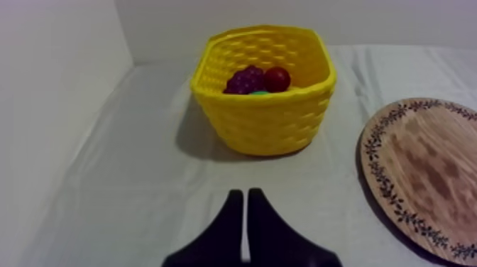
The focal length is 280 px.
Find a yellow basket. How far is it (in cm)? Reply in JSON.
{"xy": [266, 124], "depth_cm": 34.7}
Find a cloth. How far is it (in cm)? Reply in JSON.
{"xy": [128, 177], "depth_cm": 40.6}
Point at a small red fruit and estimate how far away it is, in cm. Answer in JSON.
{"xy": [278, 77], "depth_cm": 46.1}
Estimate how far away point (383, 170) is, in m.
0.315
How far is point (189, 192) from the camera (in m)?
0.364
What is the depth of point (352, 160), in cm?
35.2
